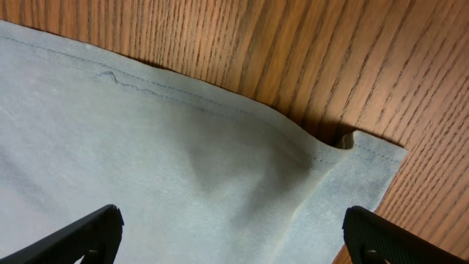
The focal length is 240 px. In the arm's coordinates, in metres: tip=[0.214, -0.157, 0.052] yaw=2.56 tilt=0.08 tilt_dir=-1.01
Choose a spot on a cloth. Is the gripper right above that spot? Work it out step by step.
Cloth: pixel (126, 136)
Where the gripper would land: (240, 148)
Gap right in the image: about -0.075 m
Gap up in the image: about 0.005 m
Image right, in the arm's axes = (cos(yaw), sin(yaw)) = (cos(2.56), sin(2.56)) = (-0.836, 0.549)
Image up, in the arm's axes = (-sin(yaw), cos(yaw)) = (-0.549, -0.836)
Move = gap right * image right + gap up * image up = -0.075 * (-0.836, 0.549) + 0.005 * (-0.549, -0.836) = (0.060, -0.045) m
Target = tip + move = (0.214, -0.157) + (0.060, -0.045) = (0.274, -0.202) m
Distance to move = sqrt(0.060^2 + (-0.045)^2) = 0.075 m
Lined up (within 0.02 m)? 0.075 >= 0.02, so no
